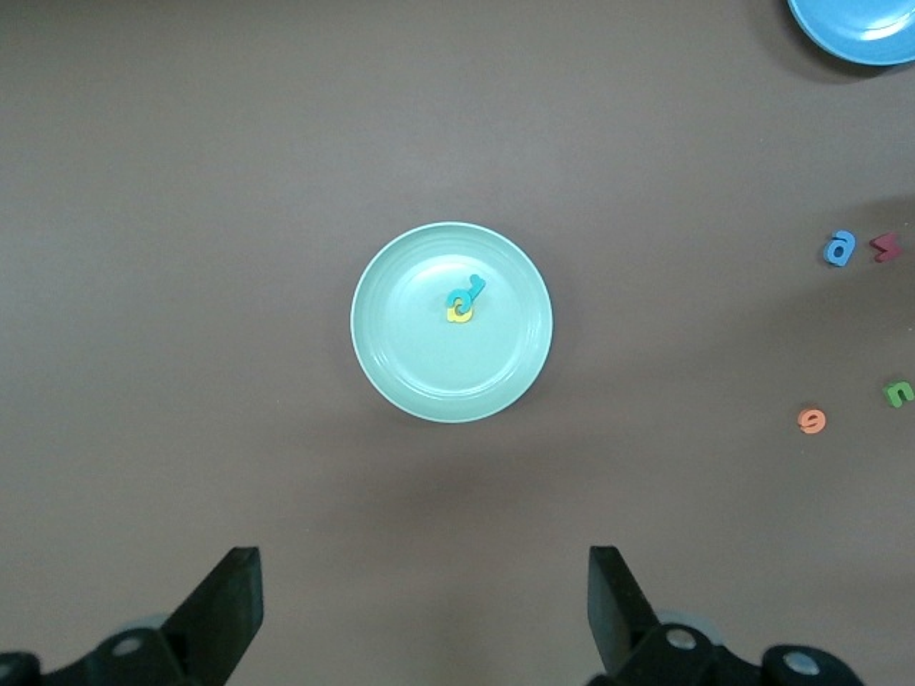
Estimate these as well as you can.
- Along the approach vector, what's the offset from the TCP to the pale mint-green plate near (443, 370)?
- ~40.3 cm
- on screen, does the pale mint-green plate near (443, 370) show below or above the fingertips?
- above
